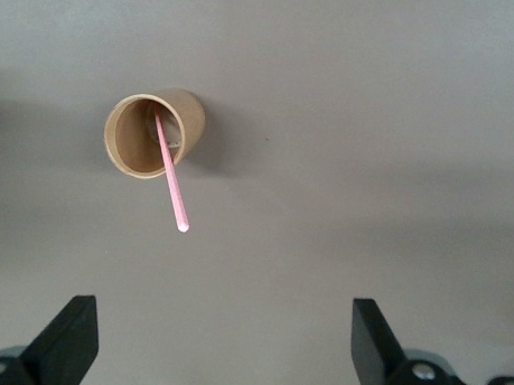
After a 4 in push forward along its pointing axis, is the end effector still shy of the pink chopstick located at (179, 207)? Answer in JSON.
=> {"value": true}
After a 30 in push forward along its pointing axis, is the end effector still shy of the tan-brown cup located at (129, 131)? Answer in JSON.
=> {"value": false}
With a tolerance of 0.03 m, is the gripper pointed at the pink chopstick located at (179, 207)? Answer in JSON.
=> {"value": false}
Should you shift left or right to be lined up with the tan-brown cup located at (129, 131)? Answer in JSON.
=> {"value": "left"}
